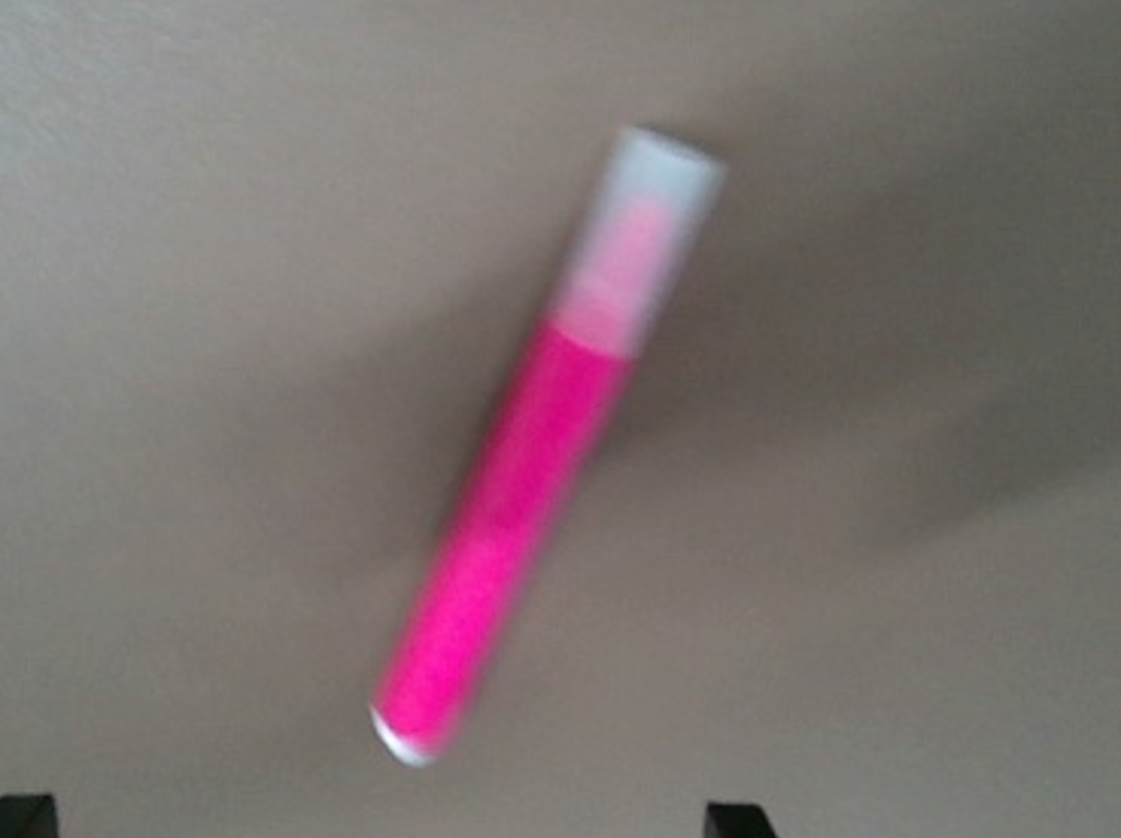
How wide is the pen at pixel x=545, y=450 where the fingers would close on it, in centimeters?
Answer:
around 1.7 cm
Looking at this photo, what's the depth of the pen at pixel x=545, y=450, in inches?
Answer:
around 8.4 in
